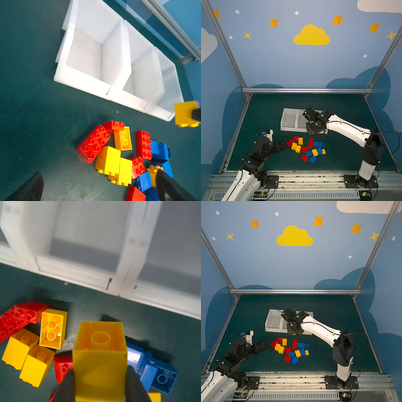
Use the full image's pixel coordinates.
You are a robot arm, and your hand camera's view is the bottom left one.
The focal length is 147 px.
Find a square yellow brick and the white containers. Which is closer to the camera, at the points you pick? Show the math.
Square yellow brick: at (100, 352), depth ≈ 8.2 cm
White containers: at (72, 273), depth ≈ 18.1 cm
Depths: 8.2 < 18.1
Closer: square yellow brick
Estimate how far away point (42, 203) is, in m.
0.165
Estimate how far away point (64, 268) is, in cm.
17.8
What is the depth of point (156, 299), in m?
0.181
